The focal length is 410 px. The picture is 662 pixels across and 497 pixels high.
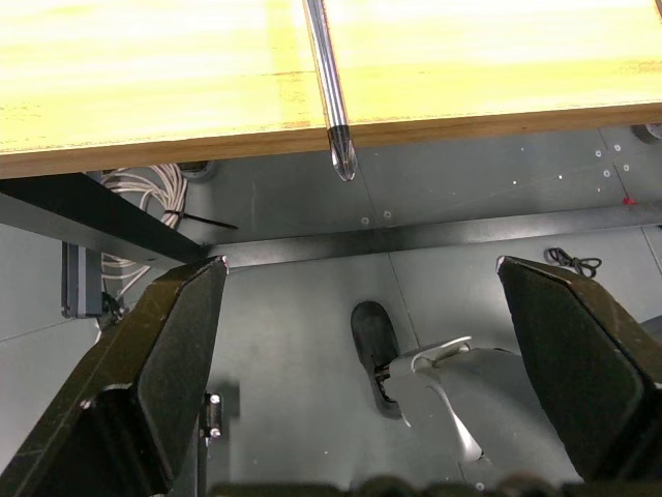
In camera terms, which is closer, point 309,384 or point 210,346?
point 210,346

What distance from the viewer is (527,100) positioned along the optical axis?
0.563 ft

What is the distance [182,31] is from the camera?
0.160 m

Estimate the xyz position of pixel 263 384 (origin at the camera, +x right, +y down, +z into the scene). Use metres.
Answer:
(-0.114, 0.226, 0.684)

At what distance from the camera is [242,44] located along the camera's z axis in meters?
0.160

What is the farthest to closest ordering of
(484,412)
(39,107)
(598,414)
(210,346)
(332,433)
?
(332,433) > (484,412) > (39,107) > (210,346) > (598,414)

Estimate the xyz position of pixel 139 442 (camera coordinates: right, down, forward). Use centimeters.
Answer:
(-3.1, 3.1, 6.6)

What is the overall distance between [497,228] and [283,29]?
2.224 ft

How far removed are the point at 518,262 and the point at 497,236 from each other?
0.700 m

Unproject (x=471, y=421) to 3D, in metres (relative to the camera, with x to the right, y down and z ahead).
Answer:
(0.101, 0.124, 0.292)

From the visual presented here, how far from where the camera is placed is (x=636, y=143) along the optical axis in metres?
0.807

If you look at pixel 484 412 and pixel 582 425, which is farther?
pixel 484 412

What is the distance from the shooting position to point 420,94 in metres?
0.167

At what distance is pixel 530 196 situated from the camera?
765 millimetres

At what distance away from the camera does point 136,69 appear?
0.156 metres

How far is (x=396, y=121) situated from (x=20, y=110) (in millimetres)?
141

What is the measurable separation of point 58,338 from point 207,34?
2.284 feet

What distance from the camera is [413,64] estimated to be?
0.552 feet

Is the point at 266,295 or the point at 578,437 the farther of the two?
the point at 266,295

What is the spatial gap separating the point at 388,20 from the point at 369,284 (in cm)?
57.5

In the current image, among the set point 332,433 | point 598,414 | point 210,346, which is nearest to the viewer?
point 598,414

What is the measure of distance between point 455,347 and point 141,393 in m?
0.376

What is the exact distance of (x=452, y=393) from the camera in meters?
0.317
